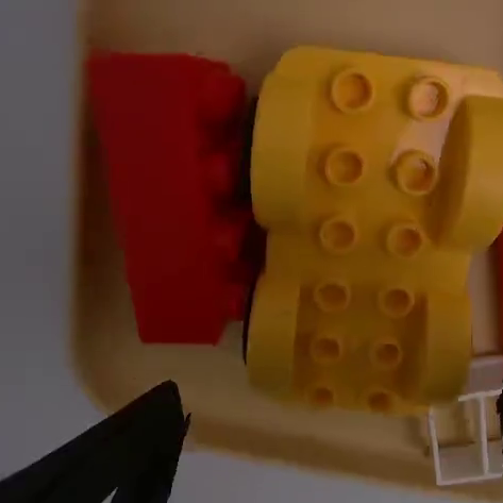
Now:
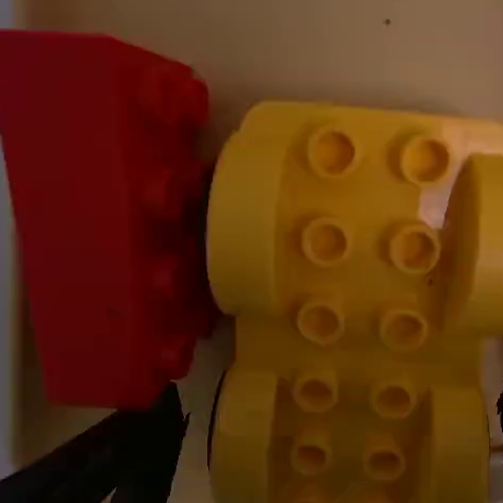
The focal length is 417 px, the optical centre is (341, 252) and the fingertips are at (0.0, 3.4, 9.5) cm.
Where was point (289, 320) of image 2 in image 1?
[313, 234]
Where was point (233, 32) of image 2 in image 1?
out of view
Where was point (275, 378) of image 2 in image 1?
[299, 283]
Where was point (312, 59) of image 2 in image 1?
[335, 12]
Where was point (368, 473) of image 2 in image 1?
[373, 363]
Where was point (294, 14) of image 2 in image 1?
out of view
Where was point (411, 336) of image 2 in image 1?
[411, 247]
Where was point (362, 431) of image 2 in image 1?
[369, 327]
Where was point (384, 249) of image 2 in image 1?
[392, 174]
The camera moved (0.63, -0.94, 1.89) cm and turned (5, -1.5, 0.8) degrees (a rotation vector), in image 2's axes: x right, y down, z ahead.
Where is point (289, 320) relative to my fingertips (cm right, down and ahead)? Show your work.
Match in image 1: (313, 234)
Lens distortion: small
Without the rotation = (313, 234) rotated by (-5, 1.5, -0.8) degrees = (324, 271)
Shift in y = 271 − 320 = -49 px
Pixels from centre = 271 − 252 = 19 px
Depth = (focal length × move down − pixels from centre × move ahead) ÷ shift = (417 × (-0.94) − 19 × 1.89) ÷ (-49) = (-391.98 − 35.91) ÷ (-49) = -427.89 ÷ (-49) = 8.7 cm
Right of the camera = (x − centre x) × depth ÷ focal length = (289 − 341) × 8.7 ÷ 417 = -1.1 cm
Down from the camera = (y − centre y) × depth ÷ focal length = (320 − 252) × 8.7 ÷ 417 = 1.4 cm
Offset = (right, down, depth) − fingertips = (-1.1, 1.4, 8.7) − (0.0, 3.4, 9.5) = (-1.1, -2.0, -0.8) cm
Between the fingers? no
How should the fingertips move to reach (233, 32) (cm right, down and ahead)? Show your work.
Match in image 1: out of view, so can't triangulate
Depth ≈ 8.7 cm
Right of the camera = (x − centre x) × depth ÷ focal length = (233 − 341) × 8.7 ÷ 417 = -2.3 cm
Down from the camera = (y − centre y) × depth ÷ focal length = (32 − 252) × 8.7 ÷ 417 = -4.6 cm
Offset = (right, down, depth) − fingertips = (-2.3, -4.6, 8.7) − (0.0, 3.4, 9.5) = (-2.3, -8.0, -0.8) cm
Between the fingers? no
